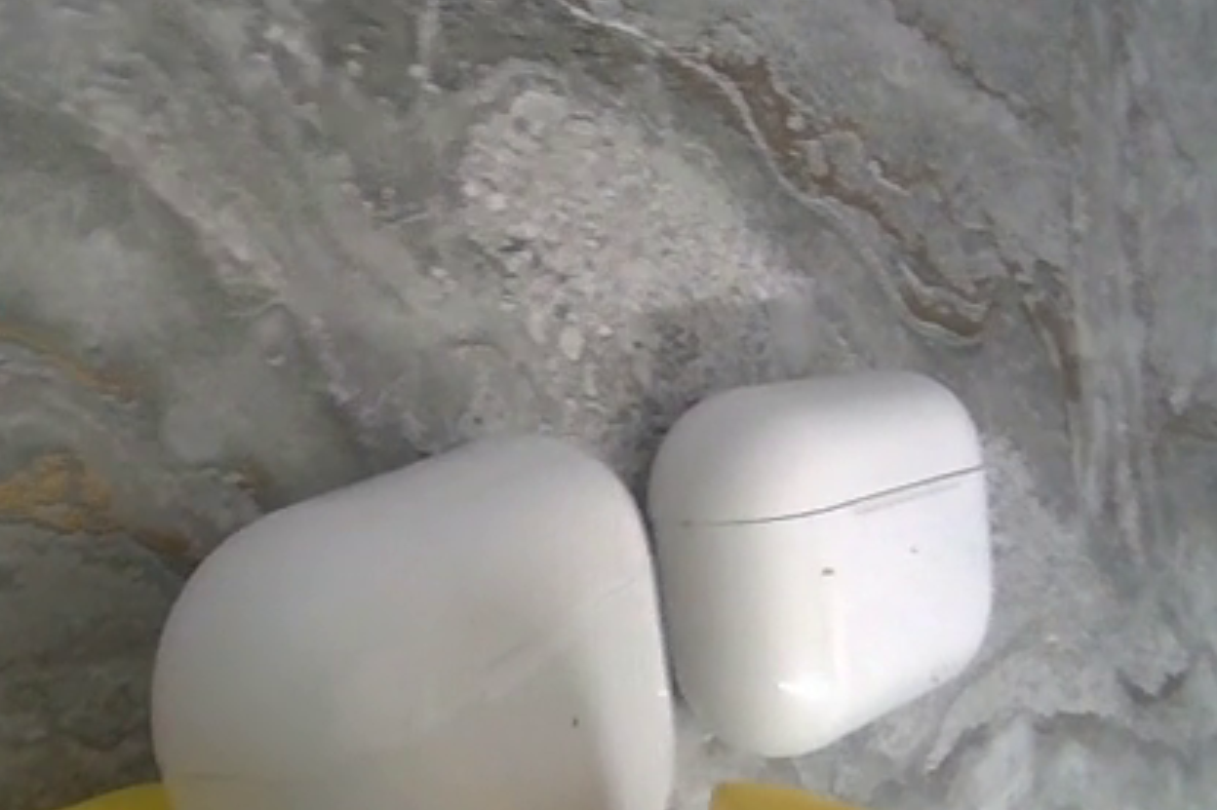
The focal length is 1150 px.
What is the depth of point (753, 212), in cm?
16.3
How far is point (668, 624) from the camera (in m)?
0.136
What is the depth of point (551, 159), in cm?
13.8
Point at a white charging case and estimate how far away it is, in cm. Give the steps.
Pixel: (814, 504)
Edges: (802, 380), (848, 731)
Span in pixels = √((848 − 802)² + (731 − 380)²) = 354 px
Actual span ≈ 4.3 cm
Depth = focal length × actual span / span in pixels = 1150 × 4.3 / 354 = 14.0 cm
